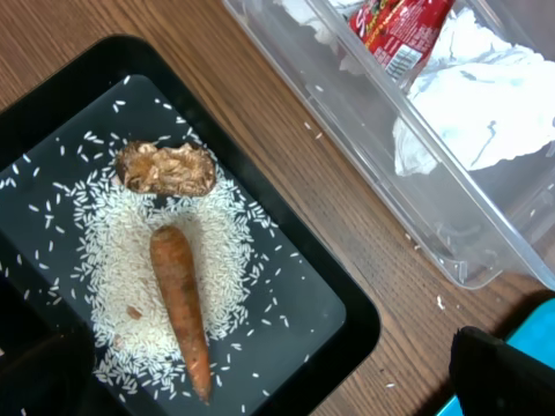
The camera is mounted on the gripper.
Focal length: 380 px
How far into the scene is the point at (26, 173), counting from the camera (cm)? Leave out the unit. Answer: 25.9
For this image, determine the depth of the point at (219, 327). (Unit: cm) Leave out the unit. Answer: 27.2
How far off is the point at (211, 317) from whoever took this picture (cm)? Leave out the unit. Answer: 27.1
